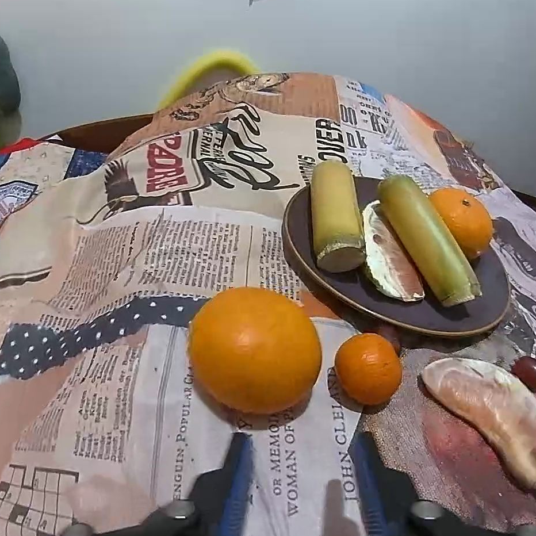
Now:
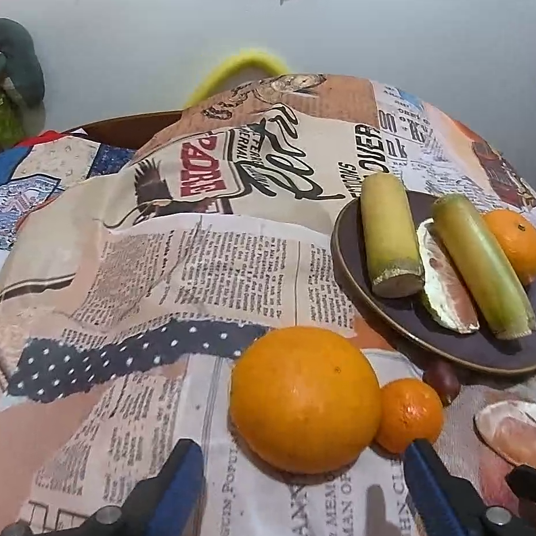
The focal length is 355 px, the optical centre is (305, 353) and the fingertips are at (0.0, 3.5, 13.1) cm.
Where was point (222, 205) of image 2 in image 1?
[183, 198]
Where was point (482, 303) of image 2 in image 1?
[426, 274]
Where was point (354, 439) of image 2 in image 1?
[297, 386]
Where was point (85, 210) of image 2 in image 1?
[59, 209]
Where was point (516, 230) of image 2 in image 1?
[461, 207]
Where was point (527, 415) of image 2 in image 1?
[472, 370]
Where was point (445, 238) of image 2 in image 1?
[390, 217]
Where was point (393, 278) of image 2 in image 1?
[334, 251]
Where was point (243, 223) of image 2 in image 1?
[200, 212]
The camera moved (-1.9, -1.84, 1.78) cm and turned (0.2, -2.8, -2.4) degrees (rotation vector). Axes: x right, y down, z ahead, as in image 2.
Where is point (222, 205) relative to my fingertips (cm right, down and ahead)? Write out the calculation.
Same point in image 1: (183, 198)
Lens distortion: too large to triangulate
Estimated depth: about 24.3 cm
Right of the camera: about -6.2 cm
Down from the camera: about -11.0 cm
Offset = (right, down, depth) - fingertips = (-6.2, -11.0, 24.3) - (0.0, 3.5, 13.1) = (-6.2, -14.5, 11.2) cm
Would the fingertips close on that exact spot? no
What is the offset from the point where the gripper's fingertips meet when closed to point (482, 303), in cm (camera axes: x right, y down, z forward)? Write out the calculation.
Same point in image 1: (426, 274)
Lens distortion: too large to triangulate
Estimated depth: about 21.8 cm
Right of the camera: about 12.0 cm
Down from the camera: about -3.4 cm
Offset = (right, down, depth) - fingertips = (12.0, -3.4, 21.8) - (0.0, 3.5, 13.1) = (12.0, -6.9, 8.7) cm
Would the fingertips close on that exact spot? no
